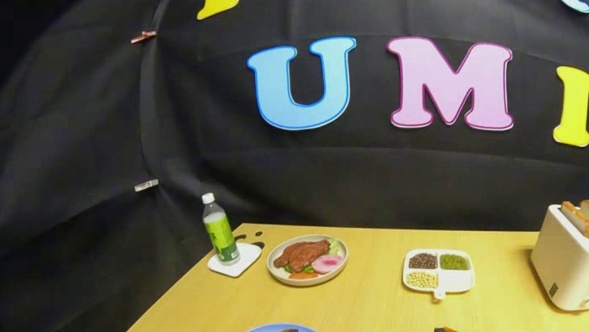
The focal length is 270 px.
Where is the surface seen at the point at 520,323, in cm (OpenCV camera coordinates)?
(38.1, 29.8, 27.6)

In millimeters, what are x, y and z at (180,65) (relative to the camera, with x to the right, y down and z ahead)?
(-470, -469, 954)

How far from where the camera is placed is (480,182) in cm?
67.9

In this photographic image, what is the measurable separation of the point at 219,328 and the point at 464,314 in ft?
1.605

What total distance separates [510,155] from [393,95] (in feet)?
1.314

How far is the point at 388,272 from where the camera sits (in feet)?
1.813

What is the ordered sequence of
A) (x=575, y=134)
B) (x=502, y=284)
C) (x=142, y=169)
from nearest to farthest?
(x=502, y=284) < (x=575, y=134) < (x=142, y=169)

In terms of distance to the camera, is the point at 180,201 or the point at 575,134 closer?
the point at 575,134

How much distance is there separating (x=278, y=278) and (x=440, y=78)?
73.0 cm

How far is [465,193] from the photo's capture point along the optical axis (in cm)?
70.5

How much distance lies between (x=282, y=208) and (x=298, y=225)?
91 millimetres

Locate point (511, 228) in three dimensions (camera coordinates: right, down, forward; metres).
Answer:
(0.689, 0.198, 0.661)

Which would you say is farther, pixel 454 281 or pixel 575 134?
pixel 575 134

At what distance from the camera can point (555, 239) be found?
1.116 feet

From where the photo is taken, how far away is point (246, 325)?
0.455 metres

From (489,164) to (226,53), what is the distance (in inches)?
37.10

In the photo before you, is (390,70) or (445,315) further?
(390,70)

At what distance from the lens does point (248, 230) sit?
95.8 centimetres

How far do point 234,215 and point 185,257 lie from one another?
1.206 ft

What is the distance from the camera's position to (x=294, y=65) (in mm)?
802

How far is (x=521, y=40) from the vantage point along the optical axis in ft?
1.732

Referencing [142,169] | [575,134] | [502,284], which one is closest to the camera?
[502,284]

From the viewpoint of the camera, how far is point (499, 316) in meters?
0.313
